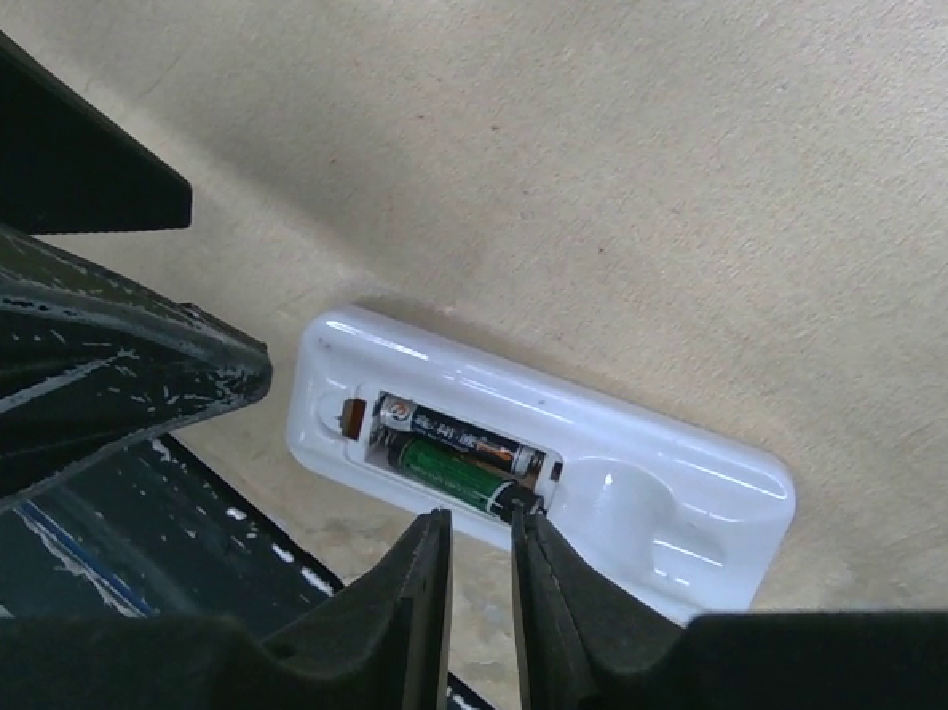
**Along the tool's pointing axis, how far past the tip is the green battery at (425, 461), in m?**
0.027m

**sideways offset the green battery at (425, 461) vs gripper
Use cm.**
1.5cm to the left

